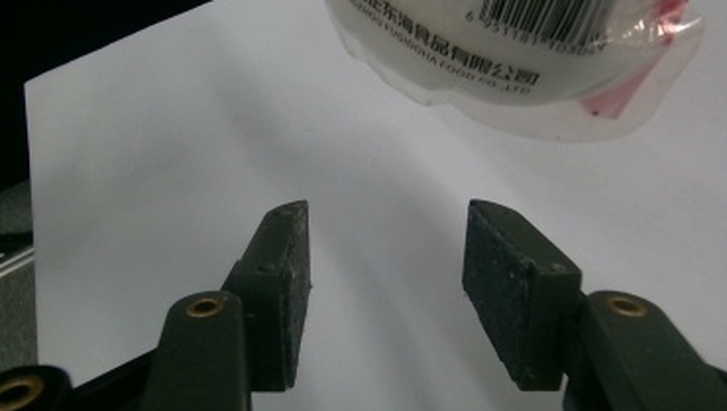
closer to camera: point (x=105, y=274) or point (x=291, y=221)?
point (x=291, y=221)
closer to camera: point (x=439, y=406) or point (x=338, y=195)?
point (x=439, y=406)
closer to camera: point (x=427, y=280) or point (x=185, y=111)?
point (x=427, y=280)
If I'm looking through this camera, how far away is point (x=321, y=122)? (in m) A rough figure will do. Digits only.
0.24
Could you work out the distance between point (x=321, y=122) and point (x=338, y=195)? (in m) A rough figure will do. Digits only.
0.05
